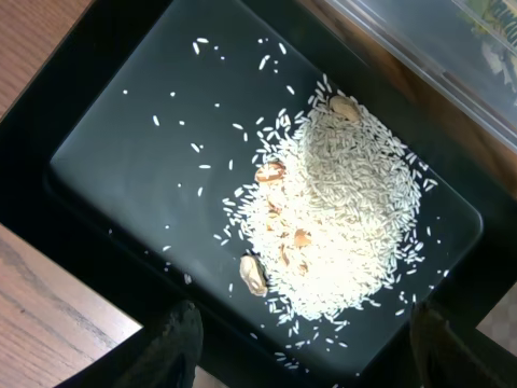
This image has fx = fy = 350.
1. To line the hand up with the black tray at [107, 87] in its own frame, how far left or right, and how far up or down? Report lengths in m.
Move the gripper 0.120 meters to the left and 0.038 meters up.
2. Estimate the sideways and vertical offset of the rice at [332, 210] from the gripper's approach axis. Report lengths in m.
To center the rice at [332, 210] on the tool axis, the gripper moves 0.019 meters to the right and 0.036 meters down.
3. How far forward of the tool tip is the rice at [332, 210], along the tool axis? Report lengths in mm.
Something like 127 millimeters.
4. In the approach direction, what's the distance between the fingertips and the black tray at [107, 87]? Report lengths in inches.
About 5.9 inches.
